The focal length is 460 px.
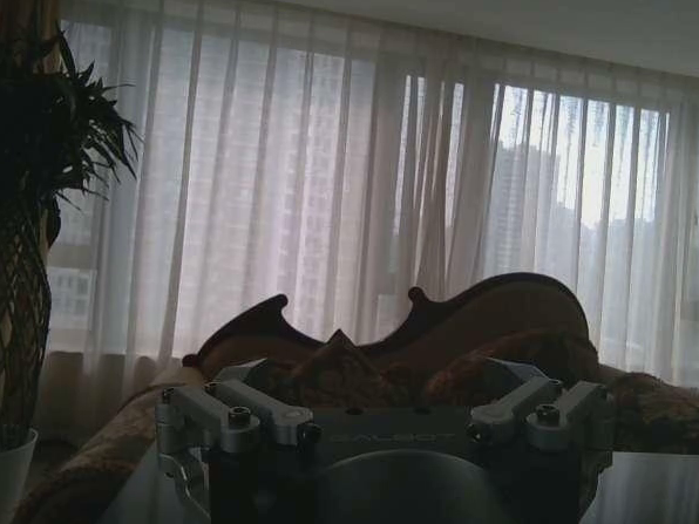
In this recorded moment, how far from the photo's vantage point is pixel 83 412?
2236 mm

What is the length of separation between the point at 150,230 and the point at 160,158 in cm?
35.7

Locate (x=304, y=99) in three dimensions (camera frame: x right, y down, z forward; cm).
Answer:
(-23.4, -84.5, 237.5)

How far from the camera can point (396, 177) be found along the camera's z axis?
2.46 metres

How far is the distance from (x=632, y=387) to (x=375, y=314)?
48.04 inches

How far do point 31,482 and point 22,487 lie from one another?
38.3 cm

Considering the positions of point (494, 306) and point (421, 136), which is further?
point (421, 136)

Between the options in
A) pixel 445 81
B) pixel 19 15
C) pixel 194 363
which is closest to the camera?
pixel 194 363

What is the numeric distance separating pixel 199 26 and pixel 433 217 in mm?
1537

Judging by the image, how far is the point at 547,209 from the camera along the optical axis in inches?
102.61

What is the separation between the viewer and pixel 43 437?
222.1 centimetres

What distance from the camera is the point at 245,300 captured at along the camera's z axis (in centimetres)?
232.6

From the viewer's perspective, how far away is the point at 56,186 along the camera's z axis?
5.174 ft

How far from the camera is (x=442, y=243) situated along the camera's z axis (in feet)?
8.12

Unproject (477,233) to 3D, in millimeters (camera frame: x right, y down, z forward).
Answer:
(713, -158, 2548)

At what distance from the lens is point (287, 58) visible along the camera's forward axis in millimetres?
2359

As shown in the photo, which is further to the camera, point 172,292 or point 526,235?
point 526,235

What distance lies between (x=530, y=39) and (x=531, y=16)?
251mm

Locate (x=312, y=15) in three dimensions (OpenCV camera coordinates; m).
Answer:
(-0.193, -1.282, 2.374)

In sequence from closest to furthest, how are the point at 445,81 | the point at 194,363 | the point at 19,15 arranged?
1. the point at 194,363
2. the point at 19,15
3. the point at 445,81

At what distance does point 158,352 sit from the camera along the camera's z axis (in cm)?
227.4

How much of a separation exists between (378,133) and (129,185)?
1280 millimetres

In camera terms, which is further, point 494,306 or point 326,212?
point 326,212
